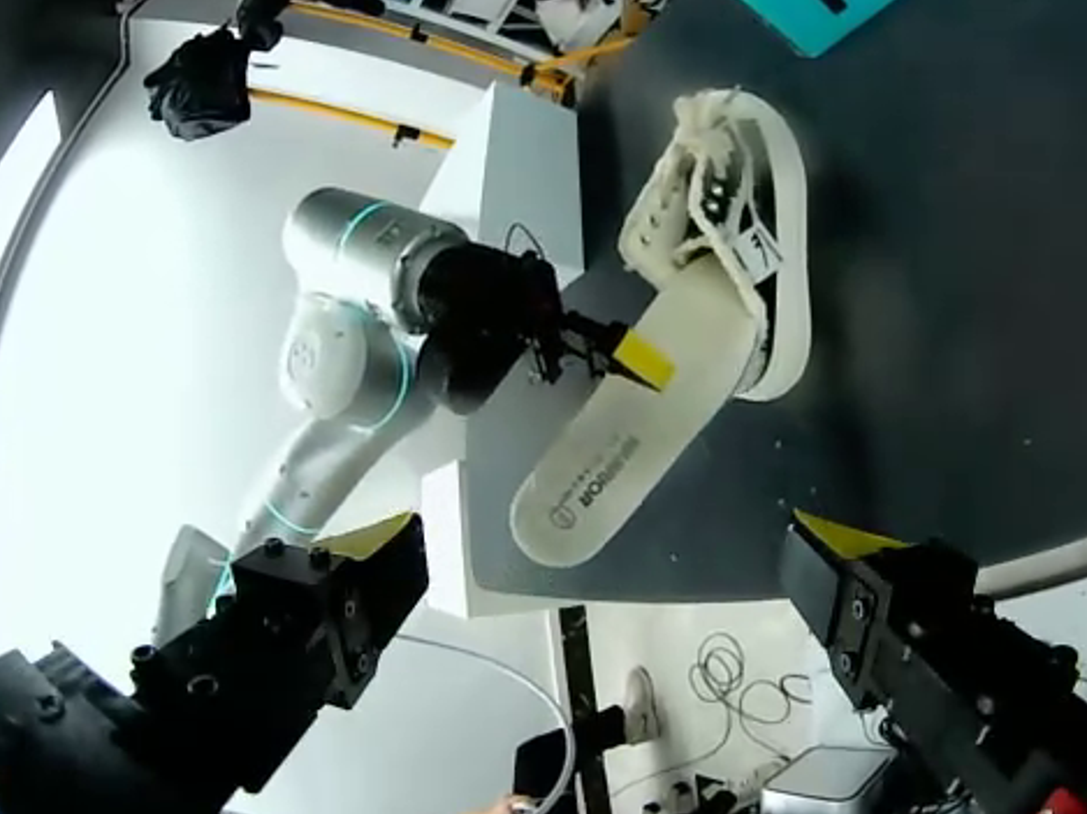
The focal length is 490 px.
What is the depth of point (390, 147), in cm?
179.9
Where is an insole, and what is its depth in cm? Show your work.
Position in the image: (610, 444)
Edges: (595, 389), (682, 451)
Apparent size = sqrt((682 - 595)^2 + (451 - 389)^2) = 107 px
Physical size: about 6.7 cm
Distance = focal length * physical size / apparent size = 490 * 6.7 / 107 = 30.7 cm
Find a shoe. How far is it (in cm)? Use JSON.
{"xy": [742, 219], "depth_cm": 31.5}
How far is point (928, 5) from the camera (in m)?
0.244
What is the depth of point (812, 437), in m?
0.312
